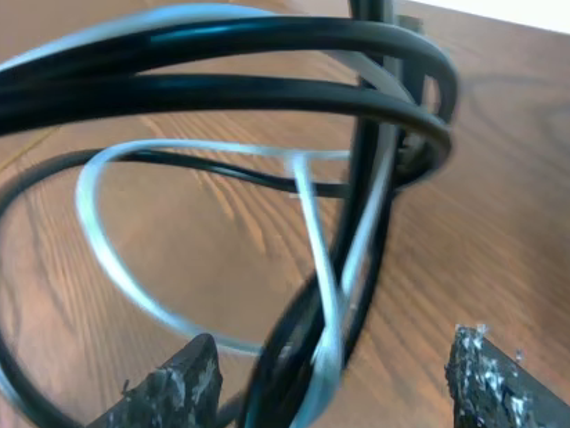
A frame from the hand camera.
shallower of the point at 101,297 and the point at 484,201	The point at 484,201
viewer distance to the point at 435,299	304 millimetres
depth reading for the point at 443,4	516 millimetres
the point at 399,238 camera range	348 millimetres
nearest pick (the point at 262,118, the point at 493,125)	The point at 493,125
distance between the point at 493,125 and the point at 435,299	172 millimetres
